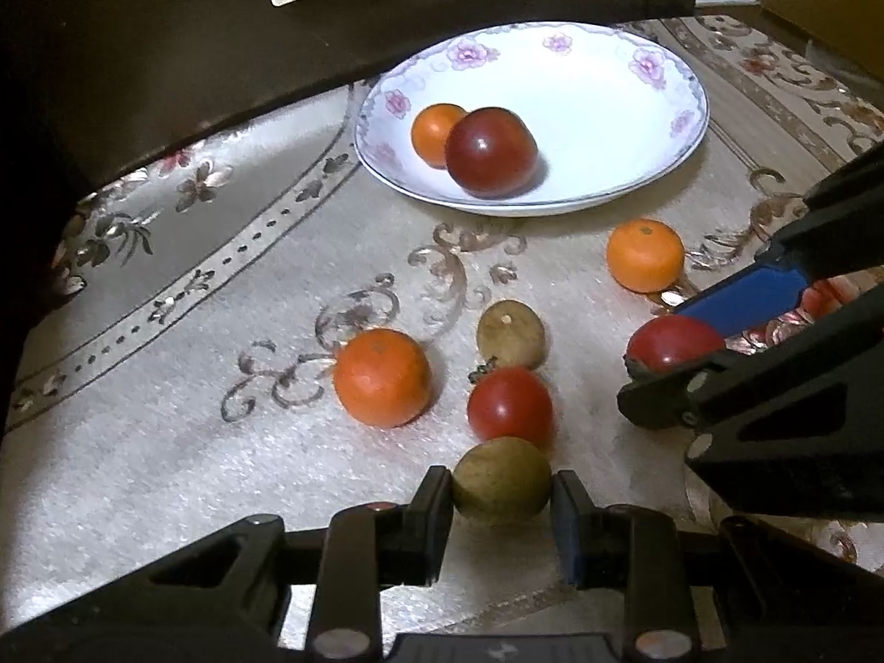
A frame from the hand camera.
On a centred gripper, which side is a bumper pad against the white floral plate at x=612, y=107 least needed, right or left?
Left

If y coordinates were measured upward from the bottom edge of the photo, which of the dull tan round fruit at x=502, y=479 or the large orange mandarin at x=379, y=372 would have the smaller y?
The dull tan round fruit

